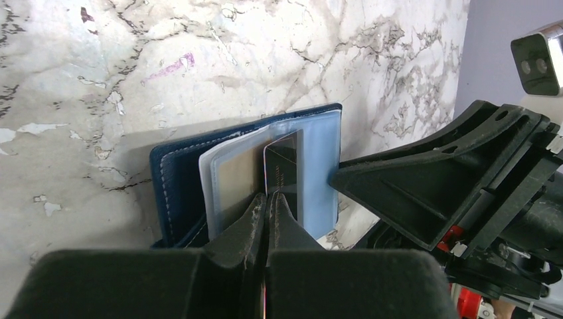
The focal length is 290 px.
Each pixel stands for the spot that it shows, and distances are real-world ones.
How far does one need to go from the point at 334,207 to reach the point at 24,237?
18.6 centimetres

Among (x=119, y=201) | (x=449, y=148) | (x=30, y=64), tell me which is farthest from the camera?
(x=449, y=148)

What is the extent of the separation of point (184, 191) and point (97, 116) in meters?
0.045

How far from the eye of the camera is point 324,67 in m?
0.203

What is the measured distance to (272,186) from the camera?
16.2 cm

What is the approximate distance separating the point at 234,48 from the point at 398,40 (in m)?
0.215

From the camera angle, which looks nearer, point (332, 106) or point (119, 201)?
point (119, 201)

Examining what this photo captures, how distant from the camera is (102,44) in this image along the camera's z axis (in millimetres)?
100

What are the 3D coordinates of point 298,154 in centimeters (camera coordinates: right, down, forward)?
(0.9, -0.5, 18.0)

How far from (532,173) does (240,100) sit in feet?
0.545

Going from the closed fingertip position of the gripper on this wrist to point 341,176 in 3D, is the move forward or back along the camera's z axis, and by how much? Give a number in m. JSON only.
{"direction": "forward", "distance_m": 0.054}

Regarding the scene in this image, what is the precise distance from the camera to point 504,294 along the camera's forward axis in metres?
0.308

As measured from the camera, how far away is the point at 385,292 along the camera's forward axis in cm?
3.1

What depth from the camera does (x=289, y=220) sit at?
0.104 meters

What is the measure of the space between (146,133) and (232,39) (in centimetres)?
6.2

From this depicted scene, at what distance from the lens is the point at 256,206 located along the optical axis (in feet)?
0.392

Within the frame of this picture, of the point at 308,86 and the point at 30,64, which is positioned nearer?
the point at 30,64

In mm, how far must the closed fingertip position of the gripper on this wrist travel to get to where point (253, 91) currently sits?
59

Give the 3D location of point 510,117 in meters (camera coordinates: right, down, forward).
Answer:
(0.126, -0.025, 0.158)

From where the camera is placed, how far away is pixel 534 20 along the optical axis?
0.469 meters

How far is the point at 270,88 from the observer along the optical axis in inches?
6.55

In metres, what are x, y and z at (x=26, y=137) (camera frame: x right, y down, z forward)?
(-0.081, -0.008, 0.090)

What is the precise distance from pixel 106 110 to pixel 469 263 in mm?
357

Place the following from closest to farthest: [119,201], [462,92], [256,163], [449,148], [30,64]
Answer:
[30,64], [119,201], [256,163], [449,148], [462,92]

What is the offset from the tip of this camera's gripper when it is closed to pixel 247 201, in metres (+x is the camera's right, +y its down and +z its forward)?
(-0.012, 0.001, 0.002)

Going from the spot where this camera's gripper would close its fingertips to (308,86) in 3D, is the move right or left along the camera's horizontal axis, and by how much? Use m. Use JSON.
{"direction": "right", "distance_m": 0.023}
